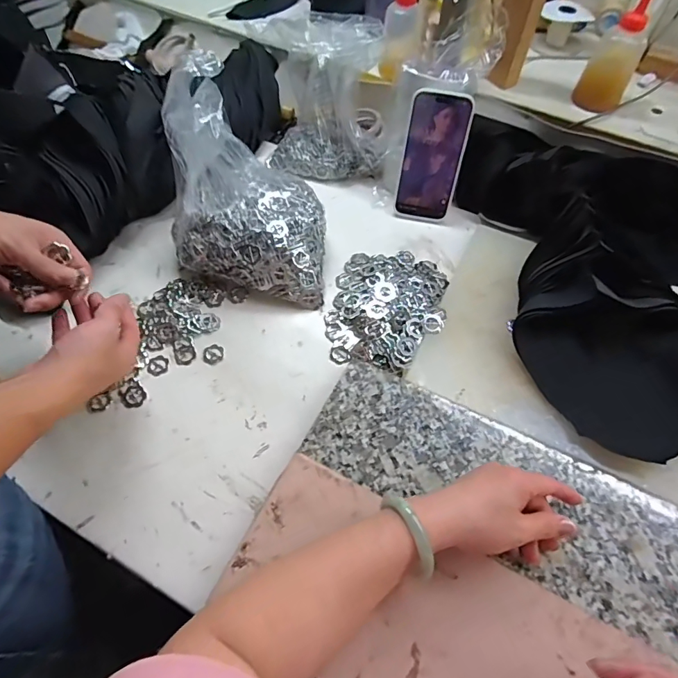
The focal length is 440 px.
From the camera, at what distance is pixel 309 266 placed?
55.7 cm

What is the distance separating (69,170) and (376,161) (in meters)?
0.423

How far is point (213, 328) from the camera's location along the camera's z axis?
0.548 metres

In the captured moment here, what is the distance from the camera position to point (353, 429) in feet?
1.504

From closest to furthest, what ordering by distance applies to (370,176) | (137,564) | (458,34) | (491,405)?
1. (137,564)
2. (491,405)
3. (458,34)
4. (370,176)

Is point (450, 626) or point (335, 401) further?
point (335, 401)

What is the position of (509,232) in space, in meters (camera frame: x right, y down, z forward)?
(0.241, -0.151, 0.624)

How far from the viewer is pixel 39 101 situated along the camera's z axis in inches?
23.75

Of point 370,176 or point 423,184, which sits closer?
point 423,184

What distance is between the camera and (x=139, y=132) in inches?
23.20

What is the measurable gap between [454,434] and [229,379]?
25.9 centimetres

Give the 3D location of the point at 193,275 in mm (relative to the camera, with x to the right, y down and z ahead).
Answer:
(-197, -87, 595)

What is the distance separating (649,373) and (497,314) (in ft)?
0.555

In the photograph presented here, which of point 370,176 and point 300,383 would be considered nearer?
point 300,383

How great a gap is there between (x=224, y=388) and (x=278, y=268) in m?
0.159

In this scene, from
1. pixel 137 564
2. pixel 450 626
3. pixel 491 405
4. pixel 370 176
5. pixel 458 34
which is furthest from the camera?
pixel 370 176

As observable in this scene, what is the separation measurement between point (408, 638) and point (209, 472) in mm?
238

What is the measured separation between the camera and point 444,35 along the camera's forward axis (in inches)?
22.68

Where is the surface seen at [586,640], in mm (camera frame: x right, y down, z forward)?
(202, 245, 362)

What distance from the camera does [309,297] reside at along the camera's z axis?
55.9 cm

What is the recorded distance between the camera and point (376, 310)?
0.549m

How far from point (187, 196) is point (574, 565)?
558 mm

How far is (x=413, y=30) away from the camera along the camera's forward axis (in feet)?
2.211
